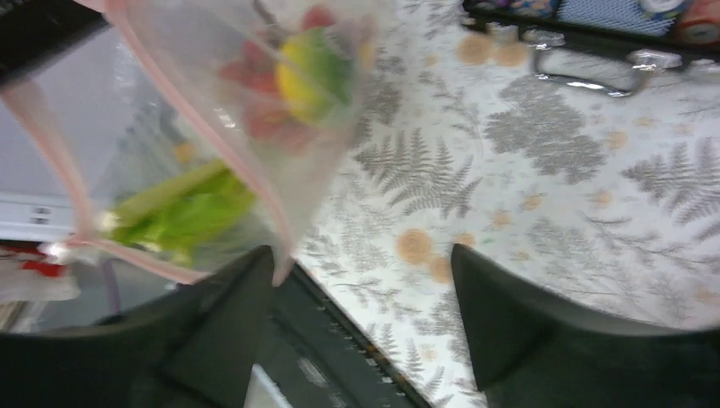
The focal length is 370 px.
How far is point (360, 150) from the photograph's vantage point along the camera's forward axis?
463 mm

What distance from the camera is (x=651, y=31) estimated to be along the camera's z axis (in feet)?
1.073

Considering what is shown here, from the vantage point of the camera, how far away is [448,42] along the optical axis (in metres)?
0.435

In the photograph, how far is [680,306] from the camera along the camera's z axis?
12.26 inches

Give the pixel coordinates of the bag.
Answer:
(170, 119)

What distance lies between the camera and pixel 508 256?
374 millimetres

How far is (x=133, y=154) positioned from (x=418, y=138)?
1.721 ft

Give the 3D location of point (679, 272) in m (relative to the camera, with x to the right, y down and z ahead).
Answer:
(0.274, 0.056, 0.315)

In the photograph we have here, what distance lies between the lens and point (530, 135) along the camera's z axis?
382 mm

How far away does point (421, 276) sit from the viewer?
1.336ft

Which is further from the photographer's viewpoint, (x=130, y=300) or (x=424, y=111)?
(x=130, y=300)

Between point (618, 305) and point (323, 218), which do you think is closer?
point (618, 305)

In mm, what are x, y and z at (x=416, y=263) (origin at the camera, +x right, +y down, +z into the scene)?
(59, 61, 412)

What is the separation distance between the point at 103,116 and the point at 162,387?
2.368 feet

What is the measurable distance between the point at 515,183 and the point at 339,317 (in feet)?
0.828

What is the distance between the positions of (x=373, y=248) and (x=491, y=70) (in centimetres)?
24.2

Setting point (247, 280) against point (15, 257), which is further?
point (15, 257)

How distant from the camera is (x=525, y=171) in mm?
379
